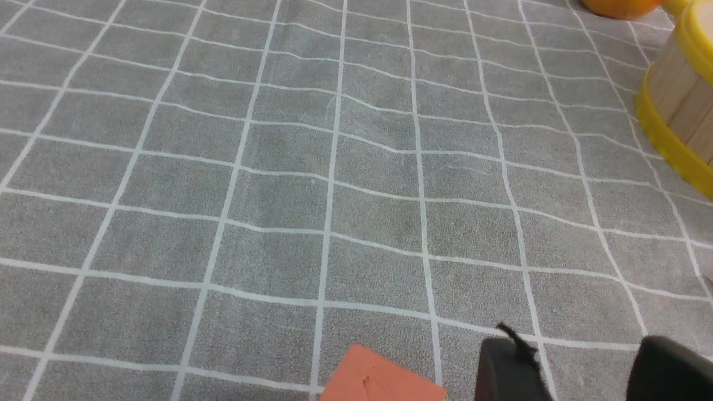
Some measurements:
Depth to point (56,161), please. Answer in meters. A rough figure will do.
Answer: 0.29
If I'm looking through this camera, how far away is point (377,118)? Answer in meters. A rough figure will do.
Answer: 0.37
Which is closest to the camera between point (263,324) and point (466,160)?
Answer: point (263,324)
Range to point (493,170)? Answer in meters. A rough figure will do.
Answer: 0.36
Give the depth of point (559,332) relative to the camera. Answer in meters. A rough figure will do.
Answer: 0.28
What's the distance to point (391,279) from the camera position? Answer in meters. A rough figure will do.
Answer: 0.28
